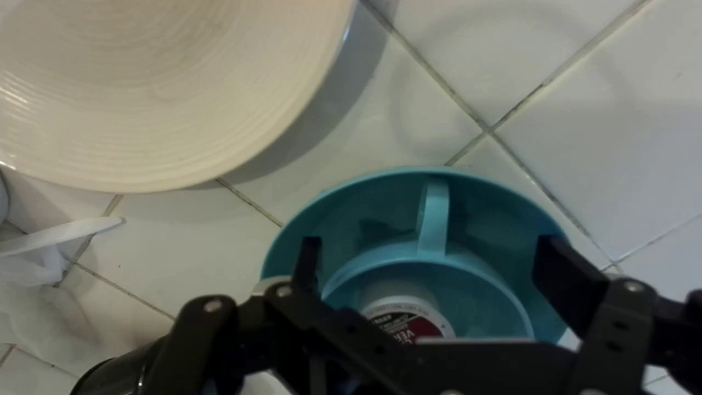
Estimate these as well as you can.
Looking at this photo, what's the depth of the blue cup at x=477, y=301? [m] Just the number. Answer: 0.172
Tell me the depth offset from the white container at x=406, y=321 to the blue bowl at x=351, y=231. [m] Just the number. Answer: 0.025
Has the spot at pixel x=679, y=44 got more than 0.1 m of space between it and the camera? Answer yes or no. Answer: Yes.
